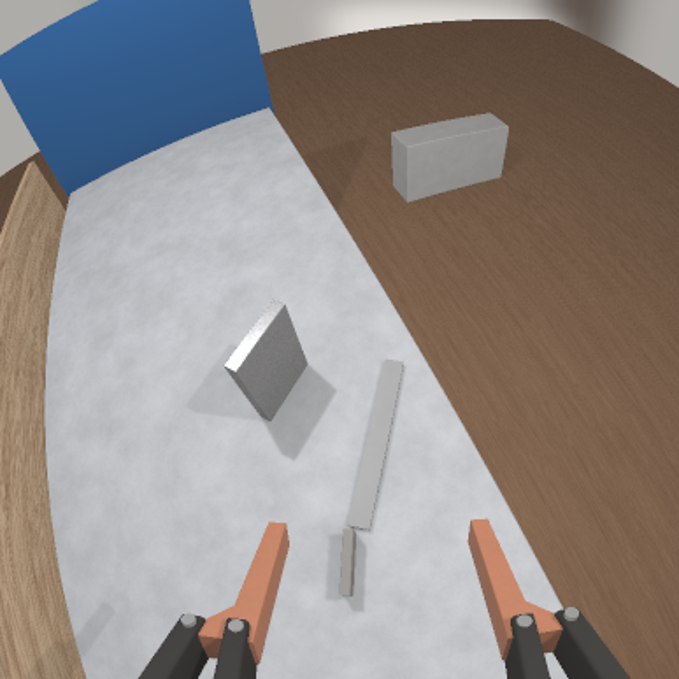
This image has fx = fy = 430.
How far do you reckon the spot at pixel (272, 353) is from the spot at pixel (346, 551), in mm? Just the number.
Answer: 262
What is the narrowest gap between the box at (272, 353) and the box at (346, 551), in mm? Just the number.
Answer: 194
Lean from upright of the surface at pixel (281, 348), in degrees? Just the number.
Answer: 0
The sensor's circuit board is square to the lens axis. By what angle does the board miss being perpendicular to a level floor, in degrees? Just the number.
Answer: 56
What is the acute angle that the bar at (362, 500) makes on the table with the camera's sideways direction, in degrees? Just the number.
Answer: 76
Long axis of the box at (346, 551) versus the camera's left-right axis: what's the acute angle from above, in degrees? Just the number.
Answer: 85
